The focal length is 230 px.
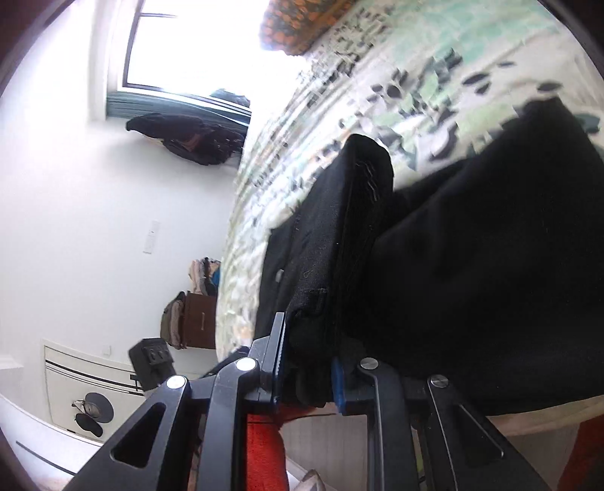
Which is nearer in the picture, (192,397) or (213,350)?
(192,397)

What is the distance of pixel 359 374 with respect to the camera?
78mm

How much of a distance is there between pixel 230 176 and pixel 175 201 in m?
0.753

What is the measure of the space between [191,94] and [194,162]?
1057mm

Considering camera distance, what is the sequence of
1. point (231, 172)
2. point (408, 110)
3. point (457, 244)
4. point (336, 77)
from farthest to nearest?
point (231, 172), point (336, 77), point (408, 110), point (457, 244)

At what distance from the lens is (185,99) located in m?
2.131

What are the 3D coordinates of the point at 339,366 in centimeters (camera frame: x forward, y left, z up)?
(8.5, -1.3, -4.2)

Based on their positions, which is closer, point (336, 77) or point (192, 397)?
point (192, 397)

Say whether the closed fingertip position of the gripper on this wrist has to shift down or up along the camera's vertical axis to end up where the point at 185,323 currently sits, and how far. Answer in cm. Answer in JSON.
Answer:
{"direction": "down", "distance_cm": 42.6}

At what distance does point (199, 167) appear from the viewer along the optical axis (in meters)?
2.367

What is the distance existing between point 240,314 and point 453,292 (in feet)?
1.712

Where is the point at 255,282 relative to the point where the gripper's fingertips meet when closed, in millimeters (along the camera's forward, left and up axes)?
(379, 113, -13)

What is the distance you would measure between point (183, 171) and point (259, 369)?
2.773m

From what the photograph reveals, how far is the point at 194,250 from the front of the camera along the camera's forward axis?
2080 mm

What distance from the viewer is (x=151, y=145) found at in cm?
206.7

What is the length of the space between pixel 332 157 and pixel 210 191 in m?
2.380

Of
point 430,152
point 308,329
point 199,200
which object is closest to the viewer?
point 308,329

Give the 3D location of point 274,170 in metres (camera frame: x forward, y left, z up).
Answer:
(0.593, 0.085, 0.241)

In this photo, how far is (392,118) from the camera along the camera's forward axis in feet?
0.801

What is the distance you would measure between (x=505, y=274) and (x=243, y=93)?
3.717 m

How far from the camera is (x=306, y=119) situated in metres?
0.494

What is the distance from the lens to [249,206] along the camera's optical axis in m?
0.738

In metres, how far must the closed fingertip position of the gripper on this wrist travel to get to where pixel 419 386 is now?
0.074

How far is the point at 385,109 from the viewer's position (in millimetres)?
259

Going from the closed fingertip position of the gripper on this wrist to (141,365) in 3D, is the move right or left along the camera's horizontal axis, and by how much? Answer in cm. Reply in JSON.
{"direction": "left", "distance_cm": 18.1}

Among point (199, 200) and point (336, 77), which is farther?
point (199, 200)

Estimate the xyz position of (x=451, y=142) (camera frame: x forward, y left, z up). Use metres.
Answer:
(0.162, -0.133, 0.107)
